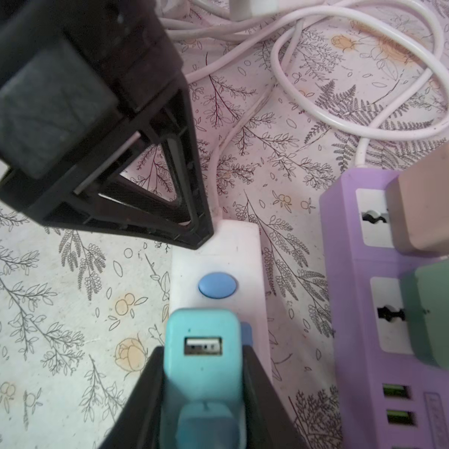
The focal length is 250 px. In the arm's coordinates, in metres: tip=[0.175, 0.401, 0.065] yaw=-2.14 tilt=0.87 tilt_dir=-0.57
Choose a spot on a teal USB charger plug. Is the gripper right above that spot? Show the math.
Teal USB charger plug: at (201, 409)
Where the gripper would land: (200, 362)
Gap right in the image ~ 0.000 m
Gap up in the image ~ -0.009 m
Image right, in the arm's axes = (cos(yaw), sin(yaw)) = (cos(-2.14), sin(-2.14)) = (-0.539, -0.842)
Image up, in the arm's axes = (-sin(yaw), cos(yaw)) = (0.842, -0.539)
Move = gap right * image right + gap up * image up = 0.000 * (-0.539, -0.842) + (-0.009) * (0.842, -0.539) = (-0.008, 0.005) m
Goal = tip + move = (0.175, 0.401) + (-0.008, 0.005) = (0.167, 0.406) m
Distance to move = sqrt((-0.008)**2 + 0.005**2) = 0.009 m
Lined up (within 0.02 m)? 0.009 < 0.02, so yes
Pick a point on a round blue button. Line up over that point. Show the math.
Round blue button: at (216, 286)
Where the gripper would land: (200, 362)
Gap right in the image ~ 0.008 m
Gap up in the image ~ 0.030 m
Image right, in the arm's axes = (cos(yaw), sin(yaw)) = (cos(-2.14), sin(-2.14)) = (-0.539, -0.842)
Image up, in the arm's axes = (-sin(yaw), cos(yaw)) = (0.842, -0.539)
Move = gap right * image right + gap up * image up = 0.008 * (-0.539, -0.842) + 0.030 * (0.842, -0.539) = (0.021, -0.023) m
Goal = tip + move = (0.175, 0.401) + (0.021, -0.023) = (0.196, 0.378) m
Distance to move = sqrt(0.021**2 + (-0.023)**2) = 0.031 m
Lined up to begin with (within 0.02 m)? 0.031 >= 0.02, so no
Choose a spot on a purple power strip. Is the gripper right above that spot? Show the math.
Purple power strip: at (443, 409)
Where the gripper would land: (200, 362)
Gap right in the image ~ 0.109 m
Gap up in the image ~ -0.022 m
Image right, in the arm's axes = (cos(yaw), sin(yaw)) = (cos(-2.14), sin(-2.14)) = (-0.539, -0.842)
Image up, in the arm's axes = (-sin(yaw), cos(yaw)) = (0.842, -0.539)
Move = gap right * image right + gap up * image up = 0.109 * (-0.539, -0.842) + (-0.022) * (0.842, -0.539) = (-0.077, -0.080) m
Goal = tip + move = (0.175, 0.401) + (-0.077, -0.080) = (0.098, 0.321) m
Distance to move = sqrt((-0.077)**2 + (-0.080)**2) = 0.111 m
Lined up (within 0.02 m)? 0.111 >= 0.02, so no
